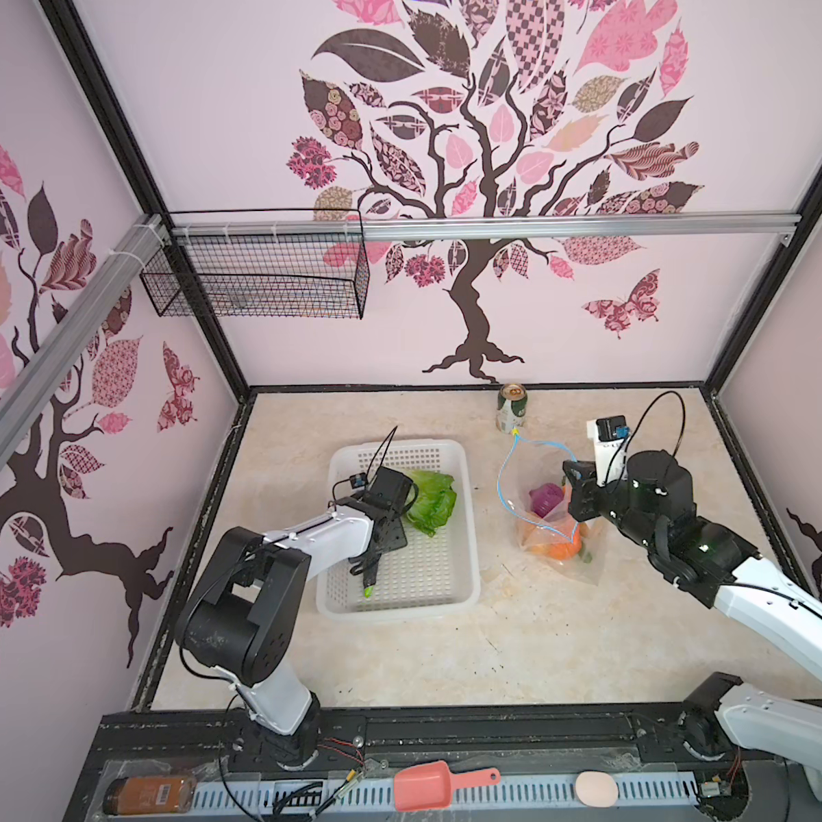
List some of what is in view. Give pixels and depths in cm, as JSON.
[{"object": "green beverage can", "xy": [516, 392], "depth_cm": 107.5}]
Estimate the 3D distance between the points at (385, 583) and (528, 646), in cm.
27.9
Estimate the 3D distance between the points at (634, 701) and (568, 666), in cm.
11.2
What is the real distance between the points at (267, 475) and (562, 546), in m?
0.647
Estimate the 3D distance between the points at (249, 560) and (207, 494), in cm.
67.9
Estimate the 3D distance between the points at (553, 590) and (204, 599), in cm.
61.3
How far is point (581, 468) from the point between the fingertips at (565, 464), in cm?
6.5
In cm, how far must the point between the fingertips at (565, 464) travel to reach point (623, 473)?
10.6
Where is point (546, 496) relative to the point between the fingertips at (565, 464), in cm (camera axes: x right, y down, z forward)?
-0.4, 6.9, 14.7
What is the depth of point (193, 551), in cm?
102.9
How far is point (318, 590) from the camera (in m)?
0.808
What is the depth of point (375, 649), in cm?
85.4
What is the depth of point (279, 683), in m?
0.574
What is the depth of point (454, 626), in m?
0.874
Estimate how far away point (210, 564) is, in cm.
49.6
